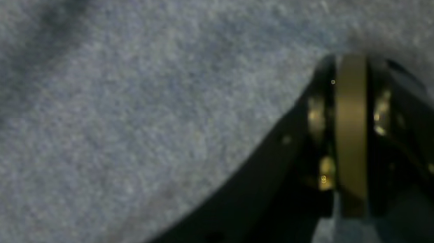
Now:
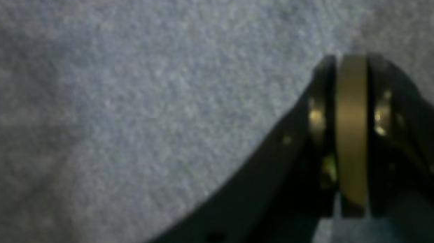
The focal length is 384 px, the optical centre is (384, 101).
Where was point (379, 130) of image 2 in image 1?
on the gripper
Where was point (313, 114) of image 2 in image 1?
on the gripper
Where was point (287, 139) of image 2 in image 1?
on the gripper
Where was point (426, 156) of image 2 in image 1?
on the gripper
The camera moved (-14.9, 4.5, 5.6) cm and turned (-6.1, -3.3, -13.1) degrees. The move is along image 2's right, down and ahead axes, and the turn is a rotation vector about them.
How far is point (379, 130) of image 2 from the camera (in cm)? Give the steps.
Match in image 1: it moves with the camera, so can't triangulate
Depth ≈ 9.1 cm
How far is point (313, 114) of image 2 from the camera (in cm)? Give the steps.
Match in image 1: it moves with the camera, so can't triangulate
Depth ≈ 8.9 cm
